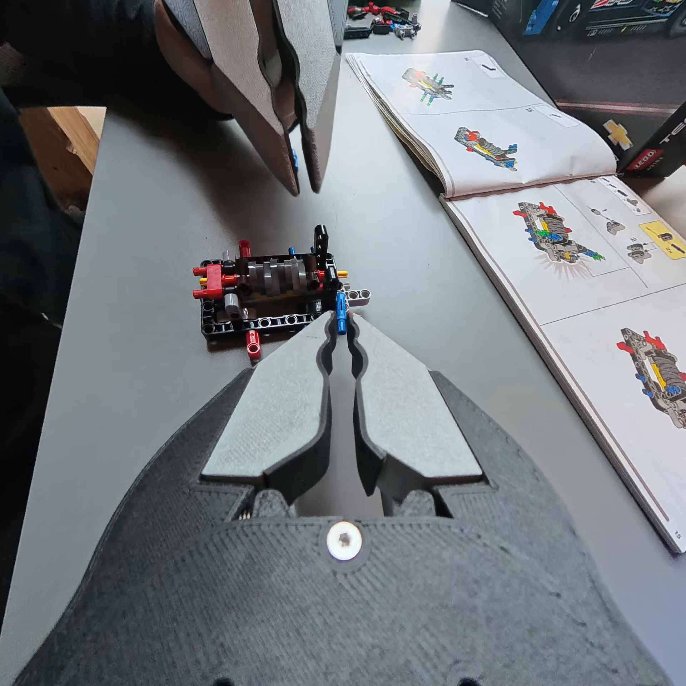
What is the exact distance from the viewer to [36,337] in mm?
189

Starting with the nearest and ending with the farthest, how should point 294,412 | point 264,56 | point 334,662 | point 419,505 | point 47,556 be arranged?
1. point 334,662
2. point 419,505
3. point 294,412
4. point 47,556
5. point 264,56

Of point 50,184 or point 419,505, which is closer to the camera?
point 419,505

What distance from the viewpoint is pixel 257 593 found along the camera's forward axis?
44 millimetres

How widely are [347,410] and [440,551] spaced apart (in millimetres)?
118

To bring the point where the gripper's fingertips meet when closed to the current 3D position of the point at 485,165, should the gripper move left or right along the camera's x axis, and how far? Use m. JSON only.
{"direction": "right", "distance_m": 0.130}

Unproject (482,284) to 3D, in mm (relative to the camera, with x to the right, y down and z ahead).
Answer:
(105, -44, 216)

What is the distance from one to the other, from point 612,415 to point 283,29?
10.75 inches

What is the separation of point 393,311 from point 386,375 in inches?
4.36

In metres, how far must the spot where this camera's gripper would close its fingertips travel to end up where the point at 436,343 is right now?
0.073

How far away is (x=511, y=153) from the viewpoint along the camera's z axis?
28.0 centimetres

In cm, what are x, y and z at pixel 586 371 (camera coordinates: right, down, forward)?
(15.7, 1.9, 18.5)

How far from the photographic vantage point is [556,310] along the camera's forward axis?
0.205 meters

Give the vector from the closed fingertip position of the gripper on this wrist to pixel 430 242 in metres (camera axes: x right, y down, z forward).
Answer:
(0.070, -0.066, 0.077)

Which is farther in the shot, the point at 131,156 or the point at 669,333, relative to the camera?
the point at 131,156

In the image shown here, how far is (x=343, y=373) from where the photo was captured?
0.175 meters

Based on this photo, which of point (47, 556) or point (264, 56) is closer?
point (47, 556)

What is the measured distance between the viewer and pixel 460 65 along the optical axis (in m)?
0.367

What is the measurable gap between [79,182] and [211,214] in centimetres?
98.8

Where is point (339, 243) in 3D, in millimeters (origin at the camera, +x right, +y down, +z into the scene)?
(-3, -76, 220)

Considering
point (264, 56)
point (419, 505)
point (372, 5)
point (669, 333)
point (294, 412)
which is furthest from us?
point (372, 5)

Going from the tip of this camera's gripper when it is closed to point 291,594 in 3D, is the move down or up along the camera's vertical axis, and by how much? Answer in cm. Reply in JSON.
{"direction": "down", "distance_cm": 5.2}

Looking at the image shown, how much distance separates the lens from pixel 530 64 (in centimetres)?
37.9

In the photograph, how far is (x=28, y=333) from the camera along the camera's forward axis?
7.24 inches

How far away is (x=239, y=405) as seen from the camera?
3.22 inches

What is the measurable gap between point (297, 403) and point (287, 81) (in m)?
0.199

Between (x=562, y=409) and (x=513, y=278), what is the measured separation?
96 millimetres
